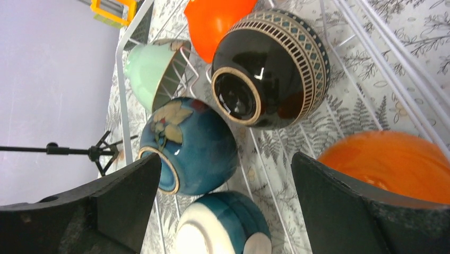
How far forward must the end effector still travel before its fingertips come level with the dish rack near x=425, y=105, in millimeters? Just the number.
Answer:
55
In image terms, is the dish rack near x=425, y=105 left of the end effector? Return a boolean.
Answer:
False
